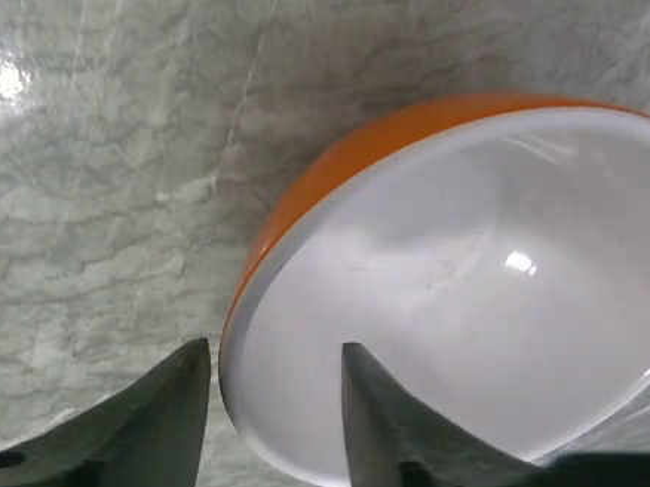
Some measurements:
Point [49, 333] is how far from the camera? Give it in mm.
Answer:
176 millimetres
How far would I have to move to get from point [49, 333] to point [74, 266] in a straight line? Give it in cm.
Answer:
2.9 centimetres
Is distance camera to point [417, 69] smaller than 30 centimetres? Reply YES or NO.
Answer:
YES
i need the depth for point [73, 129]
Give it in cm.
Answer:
14.0 centimetres
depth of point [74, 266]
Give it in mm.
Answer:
163 millimetres
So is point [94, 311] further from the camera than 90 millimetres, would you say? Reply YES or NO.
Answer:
YES
